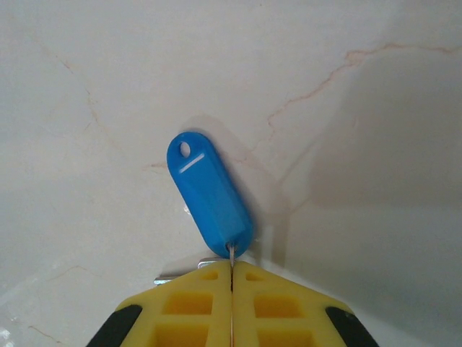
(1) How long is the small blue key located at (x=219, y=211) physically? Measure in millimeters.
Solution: Around 48 mm.
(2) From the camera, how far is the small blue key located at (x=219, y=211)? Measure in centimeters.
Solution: Around 9.9 cm.
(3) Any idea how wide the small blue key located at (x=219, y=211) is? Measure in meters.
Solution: Around 0.019 m.
